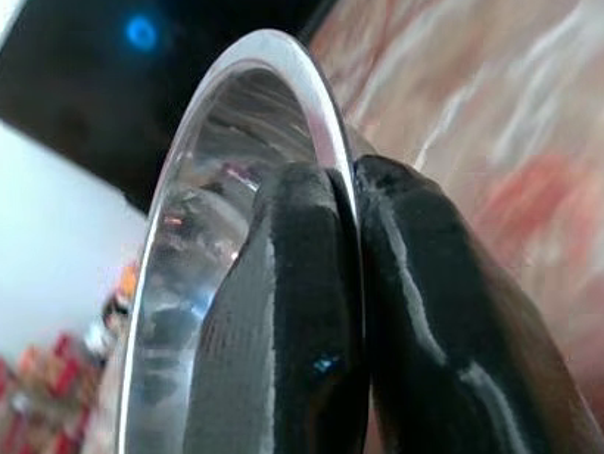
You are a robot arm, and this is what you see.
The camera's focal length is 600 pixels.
> Tell me the distance from the viewpoint to the surface at (180, 156). No need to be exact.
0.20 m.
> Depth estimate for the surface at (472, 242), please. No need to be exact.
0.07 m.
> Which sits in front relative to the camera, the surface at (310, 109) or the surface at (180, 130)?
The surface at (310, 109).
> Is the surface at (519, 255) located more distant from the camera compared to the surface at (425, 87)?
No.
> how far is the surface at (472, 242) from the surface at (310, 109) in real life
No need to be exact.
0.04 m.
> What depth would a depth sensor at the camera report for the surface at (510, 11)? No need to be exact.
0.37 m.
